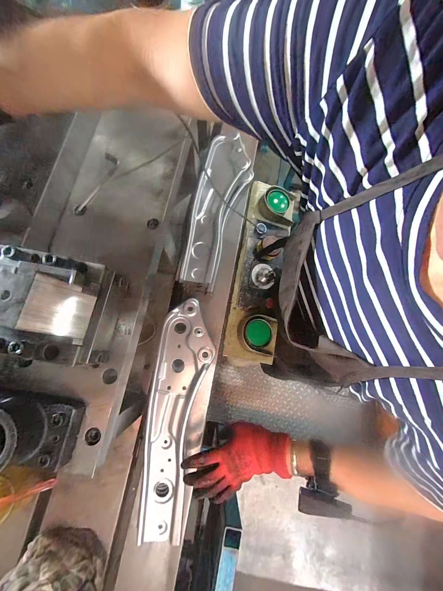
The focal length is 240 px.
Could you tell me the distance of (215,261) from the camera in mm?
578

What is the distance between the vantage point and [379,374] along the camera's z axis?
0.23 metres

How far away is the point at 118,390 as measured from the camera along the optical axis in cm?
34.1

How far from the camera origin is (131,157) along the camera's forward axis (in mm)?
412

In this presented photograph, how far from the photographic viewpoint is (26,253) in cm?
29.6

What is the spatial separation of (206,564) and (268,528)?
399 mm

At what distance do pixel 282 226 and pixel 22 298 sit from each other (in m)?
0.61

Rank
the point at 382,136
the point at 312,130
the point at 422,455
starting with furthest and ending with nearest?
the point at 422,455 > the point at 312,130 > the point at 382,136

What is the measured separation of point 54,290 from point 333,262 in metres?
0.32

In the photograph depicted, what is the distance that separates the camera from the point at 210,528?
66.1 centimetres

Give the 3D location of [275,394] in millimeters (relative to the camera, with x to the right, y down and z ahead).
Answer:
(288, 527, 1282)

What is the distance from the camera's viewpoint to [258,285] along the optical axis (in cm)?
63.7

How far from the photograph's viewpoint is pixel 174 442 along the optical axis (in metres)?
0.46

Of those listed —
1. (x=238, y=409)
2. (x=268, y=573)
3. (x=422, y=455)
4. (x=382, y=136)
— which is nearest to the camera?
(x=382, y=136)

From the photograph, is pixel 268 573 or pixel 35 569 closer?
pixel 35 569

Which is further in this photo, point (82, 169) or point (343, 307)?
point (82, 169)

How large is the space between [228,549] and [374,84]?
0.78 meters

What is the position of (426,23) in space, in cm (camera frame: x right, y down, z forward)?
(11.9, -15.8, 13.9)

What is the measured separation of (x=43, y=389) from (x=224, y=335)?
0.36 meters

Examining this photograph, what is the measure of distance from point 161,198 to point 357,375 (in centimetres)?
38.2

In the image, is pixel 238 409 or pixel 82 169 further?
pixel 238 409

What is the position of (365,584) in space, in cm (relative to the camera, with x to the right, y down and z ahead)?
(50.6, 101.7, 84.2)

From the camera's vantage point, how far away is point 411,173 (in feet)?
0.56
